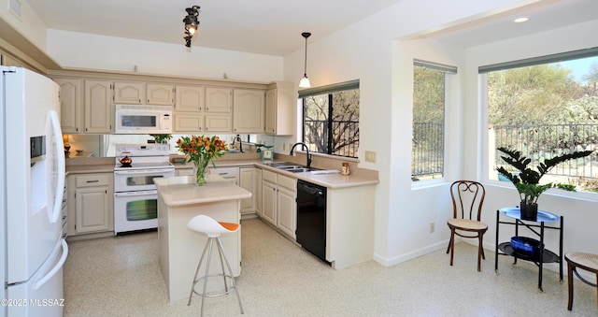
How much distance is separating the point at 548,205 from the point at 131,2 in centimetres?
458

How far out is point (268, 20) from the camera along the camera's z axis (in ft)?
12.1

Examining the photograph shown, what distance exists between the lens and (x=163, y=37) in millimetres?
4453

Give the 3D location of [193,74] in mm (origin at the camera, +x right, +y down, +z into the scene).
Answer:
(-1566, -1253, 4910)

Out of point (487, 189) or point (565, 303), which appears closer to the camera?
point (565, 303)

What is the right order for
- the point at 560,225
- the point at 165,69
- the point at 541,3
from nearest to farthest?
the point at 541,3, the point at 560,225, the point at 165,69

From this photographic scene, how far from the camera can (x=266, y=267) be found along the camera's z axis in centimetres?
327

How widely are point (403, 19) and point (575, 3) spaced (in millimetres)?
1294

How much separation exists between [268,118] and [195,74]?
4.15ft

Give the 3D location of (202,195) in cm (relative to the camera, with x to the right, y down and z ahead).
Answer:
(-77, 30, 263)

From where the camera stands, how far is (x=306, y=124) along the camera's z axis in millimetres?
4977

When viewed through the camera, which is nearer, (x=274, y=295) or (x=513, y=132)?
(x=274, y=295)

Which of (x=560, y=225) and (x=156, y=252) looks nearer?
(x=560, y=225)

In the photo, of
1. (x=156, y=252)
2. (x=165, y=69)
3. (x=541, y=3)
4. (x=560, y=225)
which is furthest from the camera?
(x=165, y=69)

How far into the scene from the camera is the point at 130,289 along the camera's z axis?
2807mm

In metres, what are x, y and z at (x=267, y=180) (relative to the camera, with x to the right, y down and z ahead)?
(-0.43, 0.31, 4.53)

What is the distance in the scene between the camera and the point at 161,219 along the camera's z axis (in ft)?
9.92

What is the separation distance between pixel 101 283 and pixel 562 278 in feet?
13.7

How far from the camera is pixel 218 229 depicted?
2297mm

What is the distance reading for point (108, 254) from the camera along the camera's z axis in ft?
11.7

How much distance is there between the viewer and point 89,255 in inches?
139

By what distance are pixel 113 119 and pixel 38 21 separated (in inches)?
50.6

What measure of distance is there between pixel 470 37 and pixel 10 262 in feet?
13.6
